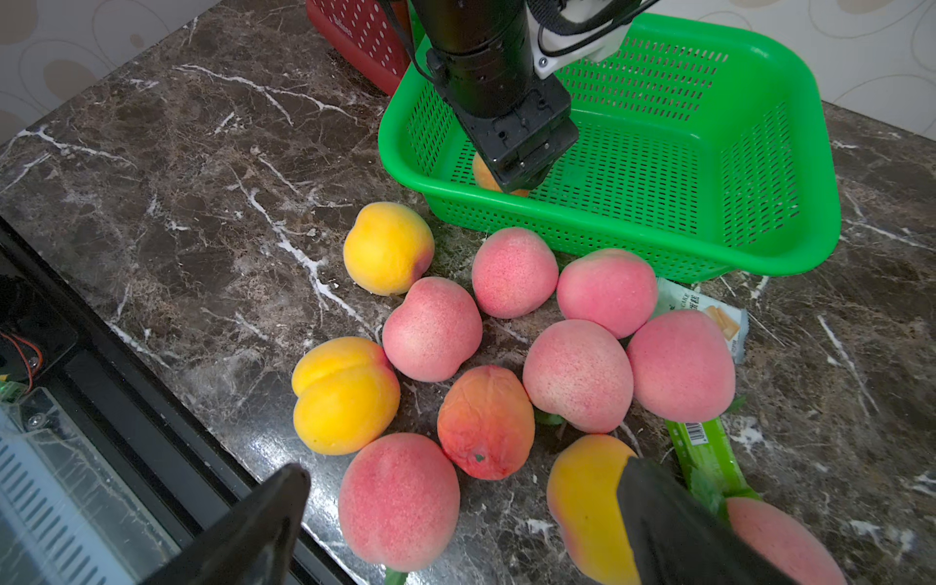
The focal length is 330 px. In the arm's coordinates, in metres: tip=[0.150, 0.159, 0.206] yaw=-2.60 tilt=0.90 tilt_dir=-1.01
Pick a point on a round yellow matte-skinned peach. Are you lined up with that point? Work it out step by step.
Round yellow matte-skinned peach: at (388, 242)
Spot straight below the gripper: (471, 464)
Offset right in the image: about -0.072 m
Offset up in the image: about 0.158 m
Image right, in the arm's axes = (cos(yaw), sin(yaw)) = (cos(-2.60), sin(-2.60)) = (-0.857, -0.516)
Image up, in the arm's axes = (-sin(yaw), cos(yaw)) = (0.516, -0.857)
Move = offset right * image right + offset up * image up = -0.072 * (-0.857, -0.516) + 0.158 * (0.516, -0.857) = (0.143, -0.098) m
Goal = tip + move = (0.150, 0.159) + (0.143, -0.098) = (0.293, 0.061) m
Distance to move = sqrt(0.143^2 + (-0.098)^2) = 0.173 m
Lined up (within 0.02 m)? 0.173 >= 0.02, so no
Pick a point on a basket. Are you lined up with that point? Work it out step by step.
Basket: at (693, 177)
Spot straight below the gripper: (471, 464)
Offset right in the image: about 0.258 m
Offset up in the image: about 0.284 m
Image right, in the arm's axes = (cos(yaw), sin(yaw)) = (cos(-2.60), sin(-2.60)) = (-0.857, -0.516)
Image up, in the arm's axes = (-sin(yaw), cos(yaw)) = (0.516, -0.857)
Move = offset right * image right + offset up * image up = 0.258 * (-0.857, -0.516) + 0.284 * (0.516, -0.857) = (-0.075, -0.377) m
Goal = tip + move = (0.150, 0.159) + (-0.075, -0.377) = (0.075, -0.218) m
Distance to move = sqrt((-0.075)^2 + (-0.377)^2) = 0.384 m
Lined up (within 0.02 m)? 0.384 >= 0.02, so no
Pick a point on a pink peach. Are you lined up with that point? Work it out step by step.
Pink peach: at (576, 368)
Spot straight below the gripper: (471, 464)
Offset right in the image: about 0.072 m
Offset up in the image: about 0.056 m
Image right, in the arm's axes = (cos(yaw), sin(yaw)) = (cos(-2.60), sin(-2.60)) = (-0.857, -0.516)
Image up, in the arm's axes = (-sin(yaw), cos(yaw)) = (0.516, -0.857)
Move = offset right * image right + offset up * image up = 0.072 * (-0.857, -0.516) + 0.056 * (0.516, -0.857) = (-0.033, -0.085) m
Goal = tip + move = (0.150, 0.159) + (-0.033, -0.085) = (0.117, 0.074) m
Distance to move = sqrt((-0.033)^2 + (-0.085)^2) = 0.091 m
Lined up (within 0.02 m)? 0.091 >= 0.02, so no
